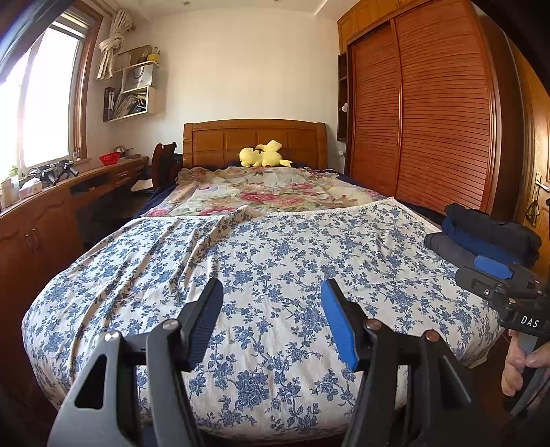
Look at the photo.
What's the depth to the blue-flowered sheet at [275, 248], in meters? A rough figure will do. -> It's 0.66 meters away.
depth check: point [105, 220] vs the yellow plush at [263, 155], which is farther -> I'd go with the yellow plush at [263, 155].
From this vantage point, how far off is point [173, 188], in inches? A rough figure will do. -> Roughly 52 inches from the viewpoint.
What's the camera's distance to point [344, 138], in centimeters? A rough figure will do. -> Around 199 centimeters.
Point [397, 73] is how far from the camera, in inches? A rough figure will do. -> Roughly 37 inches.
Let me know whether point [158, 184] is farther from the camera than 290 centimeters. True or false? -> false
